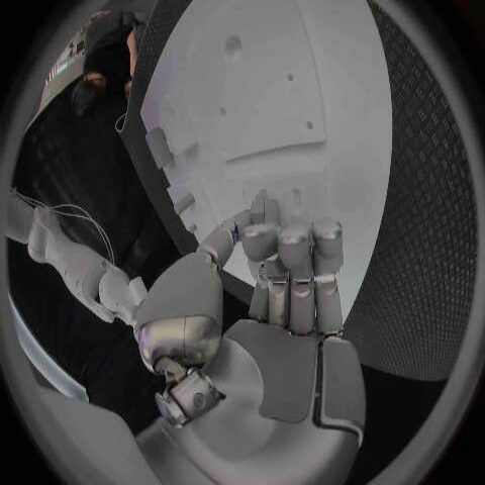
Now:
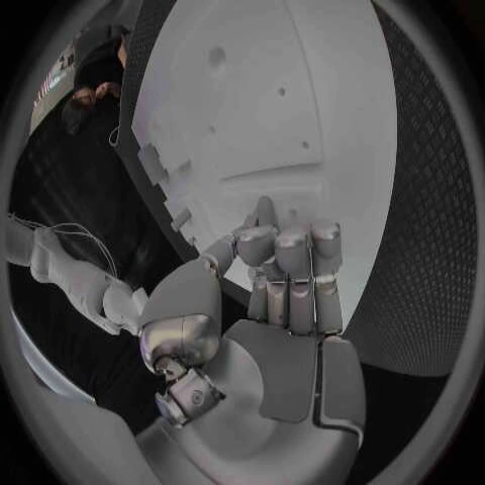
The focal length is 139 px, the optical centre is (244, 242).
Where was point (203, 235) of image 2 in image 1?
[204, 222]
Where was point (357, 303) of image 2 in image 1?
[356, 295]
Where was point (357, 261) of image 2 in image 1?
[357, 247]
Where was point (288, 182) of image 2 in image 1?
[292, 163]
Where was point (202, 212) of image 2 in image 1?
[205, 196]
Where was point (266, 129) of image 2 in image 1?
[273, 111]
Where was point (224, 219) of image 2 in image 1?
[227, 203]
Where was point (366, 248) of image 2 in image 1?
[366, 232]
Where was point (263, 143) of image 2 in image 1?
[270, 124]
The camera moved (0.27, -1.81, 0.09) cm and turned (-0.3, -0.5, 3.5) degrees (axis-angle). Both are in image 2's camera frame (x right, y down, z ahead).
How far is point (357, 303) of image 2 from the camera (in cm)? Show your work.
In image 1: (356, 295)
Lens distortion: too large to triangulate
Estimated depth ≈ 13.6 cm
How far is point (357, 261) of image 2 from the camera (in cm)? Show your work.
In image 1: (357, 247)
Lens distortion: too large to triangulate
Estimated depth ≈ 10.6 cm
